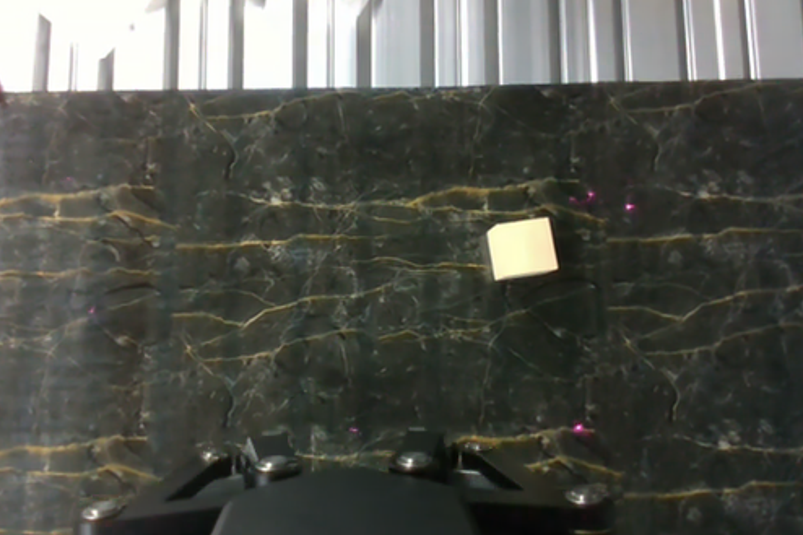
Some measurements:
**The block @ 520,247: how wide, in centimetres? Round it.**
4 centimetres

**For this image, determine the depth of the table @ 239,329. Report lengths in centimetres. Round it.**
43 centimetres

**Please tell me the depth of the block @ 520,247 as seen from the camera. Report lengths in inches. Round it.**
16 inches

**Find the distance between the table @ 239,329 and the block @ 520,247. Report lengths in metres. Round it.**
0.17 metres

